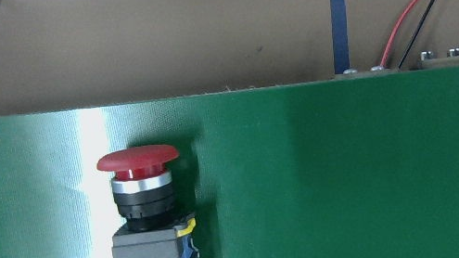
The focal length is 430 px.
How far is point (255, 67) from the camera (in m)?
0.295
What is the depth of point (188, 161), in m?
0.233
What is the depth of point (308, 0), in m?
0.291
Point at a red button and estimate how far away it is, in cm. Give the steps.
Location: (140, 162)
Edges: (97, 168), (176, 158)
Size in pixels = sqrt((176 - 97)^2 + (168 - 158)^2) = 80 px
Physical size: about 3.9 cm
Distance from the camera = focal length * physical size / size in pixels = 430 * 3.9 / 80 = 21.0 cm
